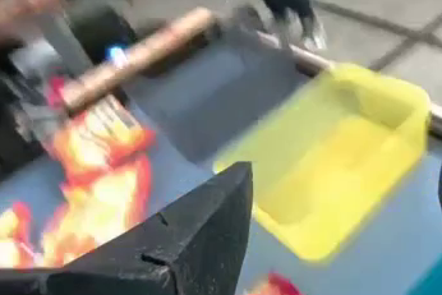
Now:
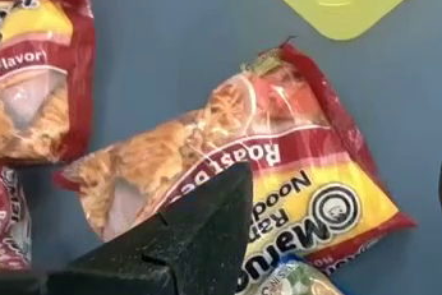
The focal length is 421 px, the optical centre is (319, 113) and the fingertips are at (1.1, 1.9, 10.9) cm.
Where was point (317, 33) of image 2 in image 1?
[296, 257]
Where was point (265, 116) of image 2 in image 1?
out of view
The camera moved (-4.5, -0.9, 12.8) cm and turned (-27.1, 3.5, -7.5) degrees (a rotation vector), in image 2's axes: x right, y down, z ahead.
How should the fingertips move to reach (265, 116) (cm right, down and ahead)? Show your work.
Match in image 1: out of view, so can't triangulate
Depth ≈ 19.6 cm
Right of the camera = (x - centre x) * depth / focal length = (265 - 319) * 19.6 / 421 = -2.5 cm
Down from the camera = (y - centre y) * depth / focal length = (116 - 113) * 19.6 / 421 = 0.1 cm
From the fingertips = (right, down, depth) - fingertips = (-2.5, 0.1, 19.6) - (1.1, 1.9, 10.9) = (-3.6, -1.8, 8.7) cm
Would the fingertips close on that exact spot? no
